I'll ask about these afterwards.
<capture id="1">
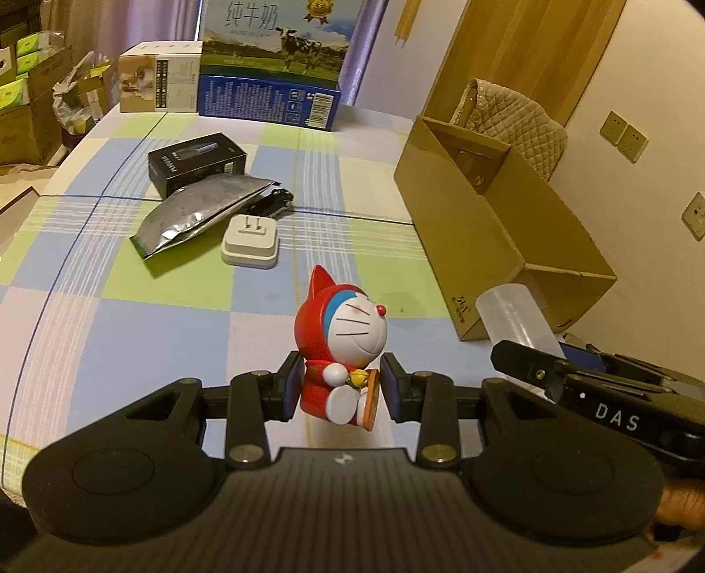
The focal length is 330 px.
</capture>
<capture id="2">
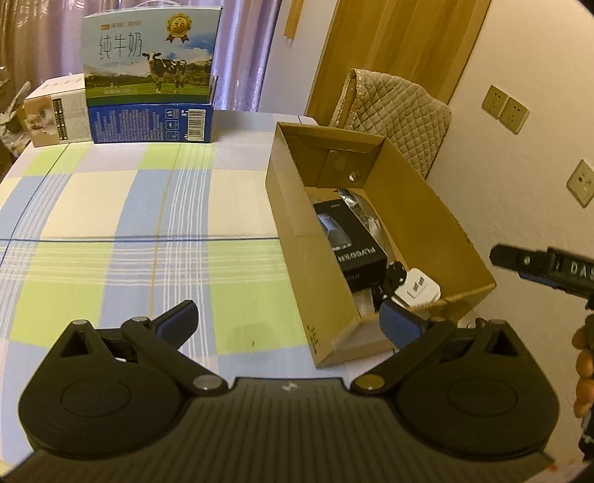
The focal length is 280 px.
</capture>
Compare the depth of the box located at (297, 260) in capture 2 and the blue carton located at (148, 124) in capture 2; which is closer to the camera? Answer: box
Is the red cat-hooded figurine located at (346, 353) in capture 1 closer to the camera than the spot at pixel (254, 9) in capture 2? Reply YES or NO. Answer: YES.
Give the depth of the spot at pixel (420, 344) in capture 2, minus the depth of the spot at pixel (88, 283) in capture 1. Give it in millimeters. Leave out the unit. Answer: -210
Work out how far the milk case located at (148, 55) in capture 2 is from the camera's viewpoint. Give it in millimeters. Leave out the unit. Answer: 391
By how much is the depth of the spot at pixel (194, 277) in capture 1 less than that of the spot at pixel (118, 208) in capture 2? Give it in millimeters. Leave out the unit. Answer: 59
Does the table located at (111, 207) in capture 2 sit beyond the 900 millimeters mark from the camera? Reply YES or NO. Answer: NO.
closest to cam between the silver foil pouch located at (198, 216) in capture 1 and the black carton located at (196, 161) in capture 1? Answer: silver foil pouch
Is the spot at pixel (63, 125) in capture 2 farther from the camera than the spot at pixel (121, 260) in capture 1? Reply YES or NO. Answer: YES.
